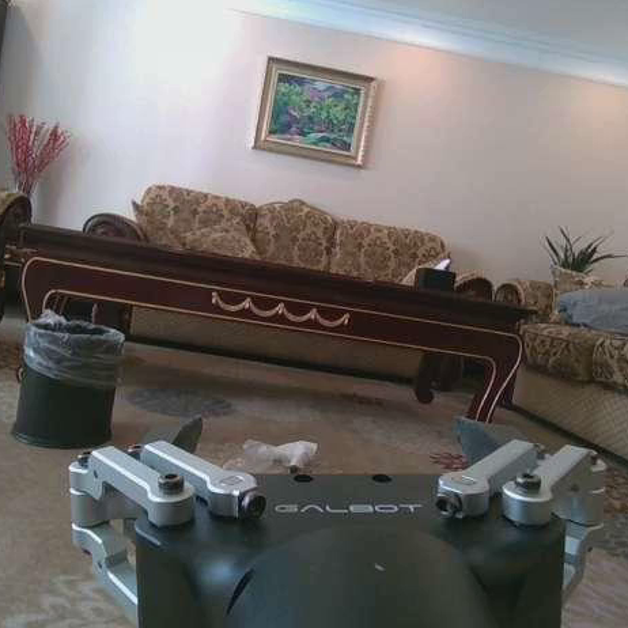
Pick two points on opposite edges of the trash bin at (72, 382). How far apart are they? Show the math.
Physical size ≈ 20.6 cm
Edges: (22, 375), (115, 388)
Apparent size = √((115 − 22)² + (388 − 375)²) = 94 px
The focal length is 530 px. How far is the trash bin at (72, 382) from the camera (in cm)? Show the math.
Depth = focal length × physical size ÷ apparent size = 530 × 20.6 ÷ 94 = 116.1 cm
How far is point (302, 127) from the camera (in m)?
3.779
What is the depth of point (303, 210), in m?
3.576
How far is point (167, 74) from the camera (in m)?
3.701
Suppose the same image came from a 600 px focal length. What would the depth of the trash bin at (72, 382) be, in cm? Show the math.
Depth = focal length × physical size ÷ apparent size = 600 × 20.6 ÷ 94 = 131.5 cm
